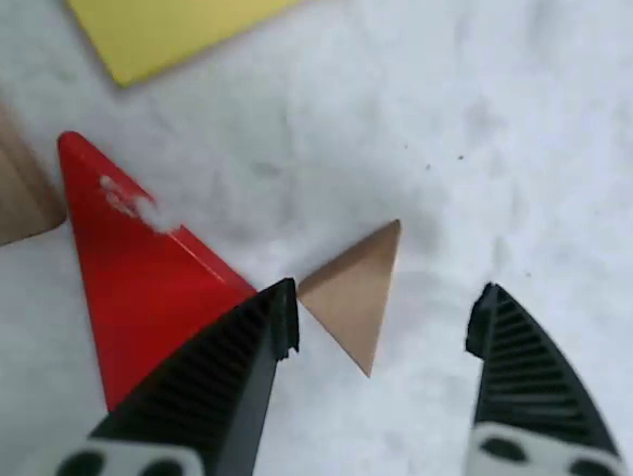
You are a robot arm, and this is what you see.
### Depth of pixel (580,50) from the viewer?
The z-distance from the camera to pixel (580,50) is 0.115 meters.

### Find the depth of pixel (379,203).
The picture puts pixel (379,203) at a depth of 0.132 meters.

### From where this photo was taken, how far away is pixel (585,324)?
From the viewpoint of this photo, pixel (585,324) is 0.140 meters away.

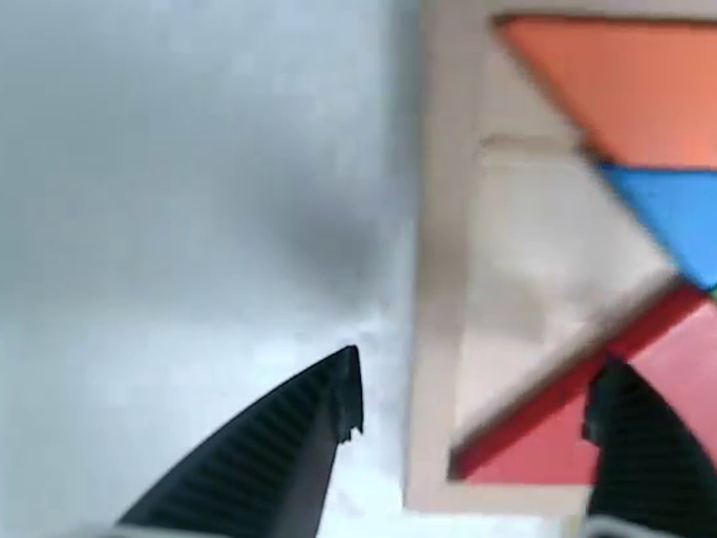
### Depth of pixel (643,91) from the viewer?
The z-distance from the camera to pixel (643,91) is 0.109 meters.

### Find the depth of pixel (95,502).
The picture puts pixel (95,502) at a depth of 0.149 meters.

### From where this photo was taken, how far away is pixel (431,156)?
From the viewpoint of this photo, pixel (431,156) is 0.114 meters away.

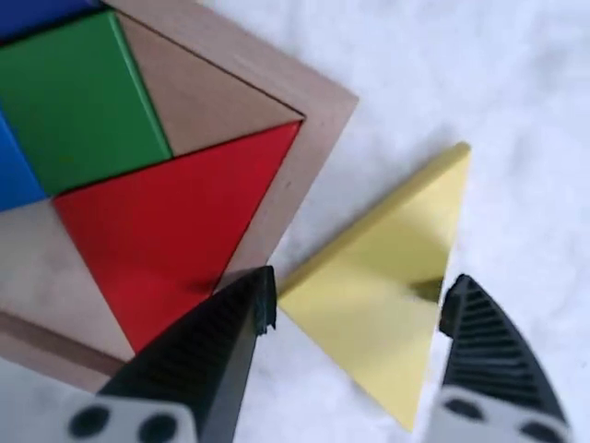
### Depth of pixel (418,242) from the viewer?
The z-distance from the camera to pixel (418,242) is 0.116 meters.

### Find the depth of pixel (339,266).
The picture puts pixel (339,266) at a depth of 0.119 meters.

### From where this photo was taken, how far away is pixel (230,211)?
From the viewpoint of this photo, pixel (230,211) is 0.113 meters away.

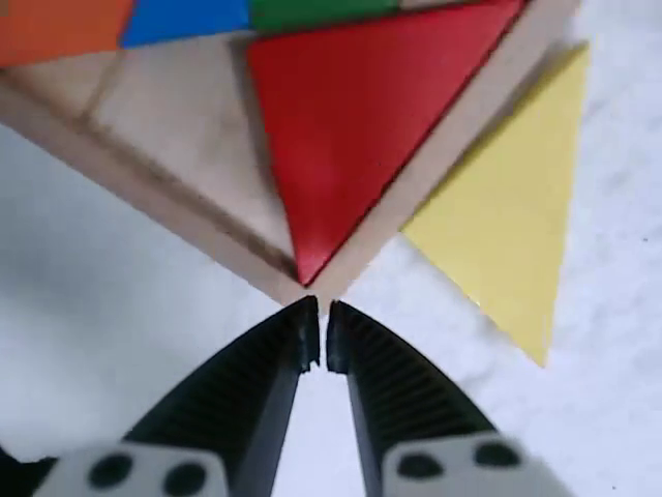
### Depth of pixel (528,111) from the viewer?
The z-distance from the camera to pixel (528,111) is 0.125 meters.

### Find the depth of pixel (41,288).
The picture puts pixel (41,288) at a depth of 0.155 meters.

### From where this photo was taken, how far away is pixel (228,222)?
From the viewpoint of this photo, pixel (228,222) is 0.145 meters away.

